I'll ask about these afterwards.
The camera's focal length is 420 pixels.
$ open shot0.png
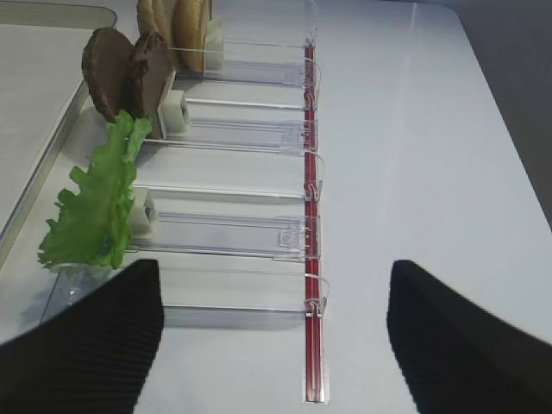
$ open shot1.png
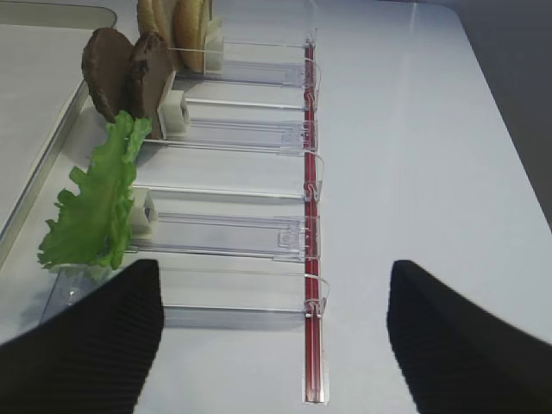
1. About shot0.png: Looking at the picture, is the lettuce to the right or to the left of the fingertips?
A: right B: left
B
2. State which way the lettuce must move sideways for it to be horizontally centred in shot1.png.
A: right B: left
A
